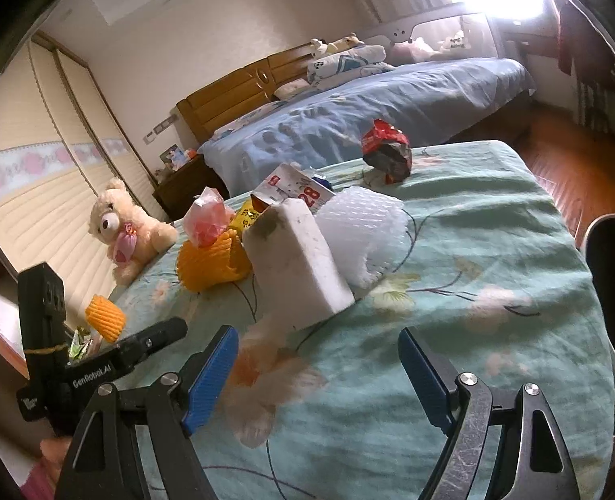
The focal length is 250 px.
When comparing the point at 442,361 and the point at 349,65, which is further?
the point at 349,65

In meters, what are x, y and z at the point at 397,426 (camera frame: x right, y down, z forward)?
(0.047, 0.094, 0.102)

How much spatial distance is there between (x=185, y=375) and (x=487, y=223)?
226 mm

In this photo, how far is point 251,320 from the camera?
8.48 inches

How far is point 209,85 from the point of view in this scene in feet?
6.20

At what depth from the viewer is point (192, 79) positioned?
5.991ft

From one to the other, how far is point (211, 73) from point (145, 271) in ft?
7.78

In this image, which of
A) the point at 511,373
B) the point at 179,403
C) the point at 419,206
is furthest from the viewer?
the point at 419,206

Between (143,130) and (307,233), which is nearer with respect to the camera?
(307,233)

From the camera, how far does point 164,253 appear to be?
0.47 metres

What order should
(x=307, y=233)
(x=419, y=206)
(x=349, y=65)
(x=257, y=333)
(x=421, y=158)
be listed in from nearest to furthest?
(x=307, y=233) → (x=257, y=333) → (x=419, y=206) → (x=421, y=158) → (x=349, y=65)

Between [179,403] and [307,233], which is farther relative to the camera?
[307,233]

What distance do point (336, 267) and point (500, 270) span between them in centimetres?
11.8

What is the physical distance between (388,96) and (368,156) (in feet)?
1.51

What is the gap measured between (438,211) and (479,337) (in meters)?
0.13

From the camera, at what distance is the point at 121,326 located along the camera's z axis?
0.34 m

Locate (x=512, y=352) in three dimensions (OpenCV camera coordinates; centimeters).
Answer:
(11.6, 5.7, 9.7)

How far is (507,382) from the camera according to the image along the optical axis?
0.285 feet

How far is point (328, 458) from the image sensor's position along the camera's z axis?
0.336ft

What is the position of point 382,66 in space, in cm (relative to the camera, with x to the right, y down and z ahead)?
(51.3, -131.3, 135.7)

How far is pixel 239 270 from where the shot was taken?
0.26 meters

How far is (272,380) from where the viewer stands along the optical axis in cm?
15.9
